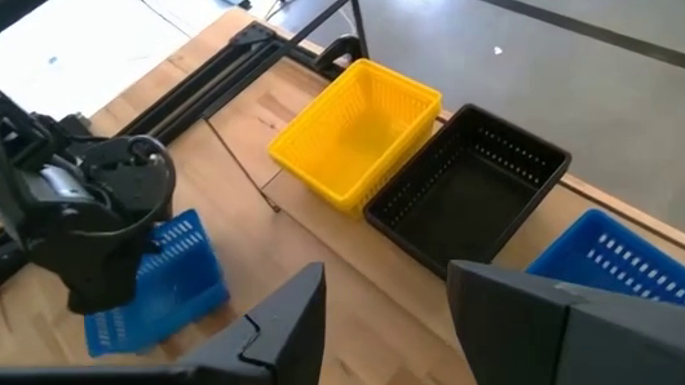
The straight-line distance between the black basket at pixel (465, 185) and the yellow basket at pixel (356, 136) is 0.170m.
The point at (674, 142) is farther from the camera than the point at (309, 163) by 0.853m.
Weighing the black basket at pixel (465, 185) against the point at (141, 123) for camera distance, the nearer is the black basket at pixel (465, 185).
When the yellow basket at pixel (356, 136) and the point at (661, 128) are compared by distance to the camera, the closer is the yellow basket at pixel (356, 136).
